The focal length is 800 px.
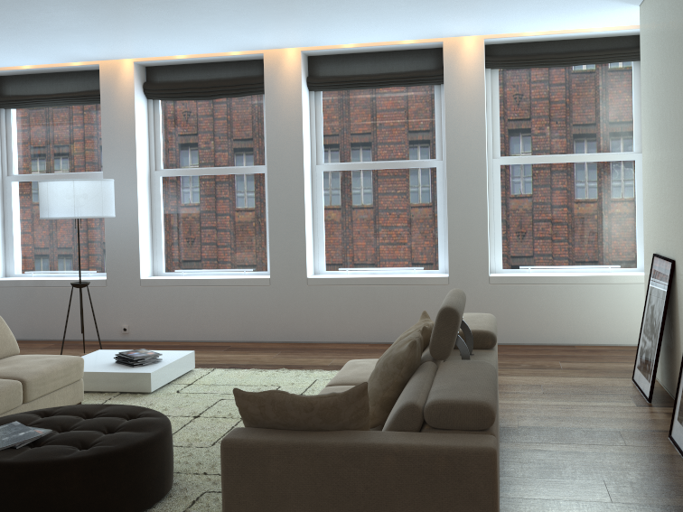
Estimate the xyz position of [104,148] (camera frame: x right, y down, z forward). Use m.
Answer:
(-2.56, -1.16, 8.59)

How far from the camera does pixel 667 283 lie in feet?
18.3

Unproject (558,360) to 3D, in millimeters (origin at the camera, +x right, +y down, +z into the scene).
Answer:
(1908, 918, 7097)

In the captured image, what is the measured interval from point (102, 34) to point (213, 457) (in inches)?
166

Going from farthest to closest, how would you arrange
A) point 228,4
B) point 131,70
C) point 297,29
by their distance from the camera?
point 131,70, point 297,29, point 228,4

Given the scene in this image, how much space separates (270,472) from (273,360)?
451 cm

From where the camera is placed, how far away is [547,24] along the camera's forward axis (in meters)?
7.17

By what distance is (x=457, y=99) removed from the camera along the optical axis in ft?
25.7

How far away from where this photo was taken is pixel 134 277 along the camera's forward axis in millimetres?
8627

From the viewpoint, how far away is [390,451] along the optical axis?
9.36 feet

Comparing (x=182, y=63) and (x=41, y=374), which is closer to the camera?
(x=41, y=374)

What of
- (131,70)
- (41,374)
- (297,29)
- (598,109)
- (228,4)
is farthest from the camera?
(131,70)

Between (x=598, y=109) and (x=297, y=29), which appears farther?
(x=598, y=109)

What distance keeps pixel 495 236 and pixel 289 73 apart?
2.68 m

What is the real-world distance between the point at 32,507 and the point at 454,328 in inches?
79.9

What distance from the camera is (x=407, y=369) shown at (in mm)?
3640

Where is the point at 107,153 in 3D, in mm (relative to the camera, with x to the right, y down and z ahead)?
(-2519, -1111, 8585)

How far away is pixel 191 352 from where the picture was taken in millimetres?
6945

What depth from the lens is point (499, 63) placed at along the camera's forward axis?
7.96 metres

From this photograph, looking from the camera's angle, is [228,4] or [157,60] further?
[157,60]

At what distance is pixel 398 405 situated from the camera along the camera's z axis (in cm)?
313

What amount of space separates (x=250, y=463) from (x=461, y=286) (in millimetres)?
5253

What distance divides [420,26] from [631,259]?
313 centimetres
